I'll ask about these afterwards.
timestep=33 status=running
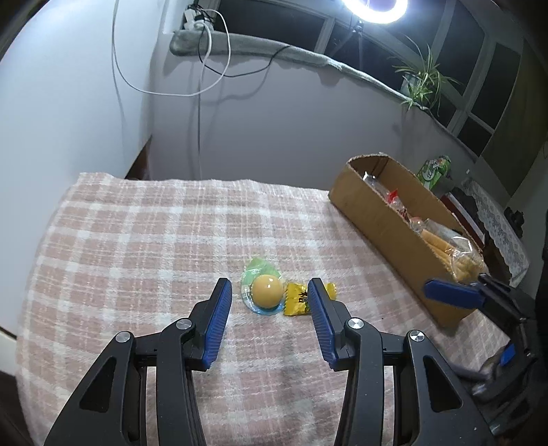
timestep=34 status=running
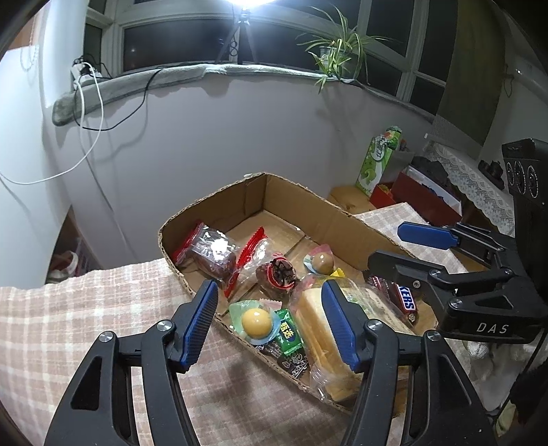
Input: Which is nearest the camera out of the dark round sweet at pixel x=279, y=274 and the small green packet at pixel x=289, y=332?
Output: The small green packet
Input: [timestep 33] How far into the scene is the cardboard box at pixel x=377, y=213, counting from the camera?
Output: 218 millimetres
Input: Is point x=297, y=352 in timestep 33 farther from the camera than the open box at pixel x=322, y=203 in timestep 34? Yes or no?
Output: No
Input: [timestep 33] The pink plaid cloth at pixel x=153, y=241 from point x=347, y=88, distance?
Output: 633 millimetres
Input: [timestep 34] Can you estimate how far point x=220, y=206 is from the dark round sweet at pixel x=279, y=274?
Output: 101 millimetres
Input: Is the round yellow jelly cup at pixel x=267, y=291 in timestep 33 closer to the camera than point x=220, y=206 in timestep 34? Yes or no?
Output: Yes
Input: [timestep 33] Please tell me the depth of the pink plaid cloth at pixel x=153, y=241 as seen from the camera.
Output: 168 millimetres
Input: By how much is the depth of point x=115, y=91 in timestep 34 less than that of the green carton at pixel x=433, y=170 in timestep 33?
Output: 414 millimetres
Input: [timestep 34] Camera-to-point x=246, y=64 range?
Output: 446 millimetres
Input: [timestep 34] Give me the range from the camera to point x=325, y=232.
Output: 252 millimetres
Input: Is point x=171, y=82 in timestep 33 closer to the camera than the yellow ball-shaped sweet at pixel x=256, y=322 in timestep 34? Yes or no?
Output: No
